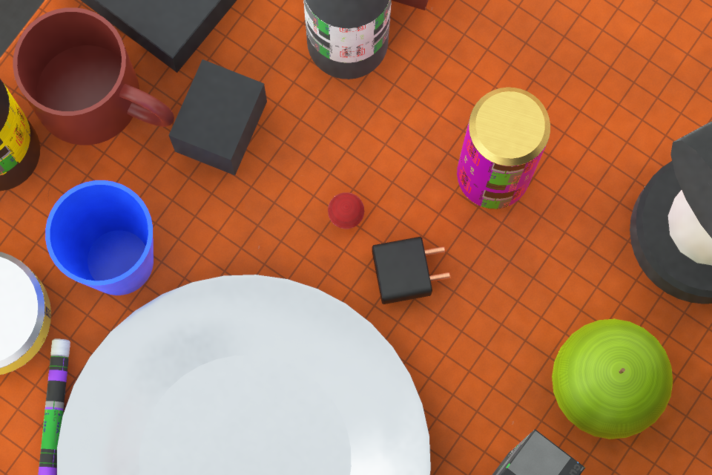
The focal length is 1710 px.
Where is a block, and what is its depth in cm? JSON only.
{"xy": [218, 117], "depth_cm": 120.0}
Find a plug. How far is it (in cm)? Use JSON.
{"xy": [404, 269], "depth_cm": 120.3}
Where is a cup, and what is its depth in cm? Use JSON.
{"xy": [101, 237], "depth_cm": 122.4}
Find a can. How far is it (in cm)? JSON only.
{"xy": [502, 147], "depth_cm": 110.5}
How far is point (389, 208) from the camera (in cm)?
123.4
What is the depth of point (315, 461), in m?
1.19
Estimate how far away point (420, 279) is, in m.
1.20
